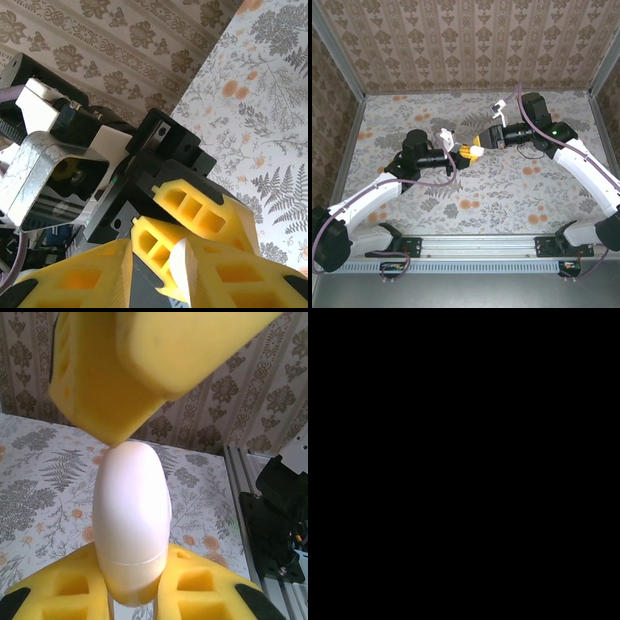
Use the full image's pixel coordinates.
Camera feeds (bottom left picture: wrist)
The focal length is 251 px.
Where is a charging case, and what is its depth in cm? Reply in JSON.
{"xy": [131, 517], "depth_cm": 5.9}
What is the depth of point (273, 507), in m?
0.418
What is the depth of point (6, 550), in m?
0.375
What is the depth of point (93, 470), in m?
0.564
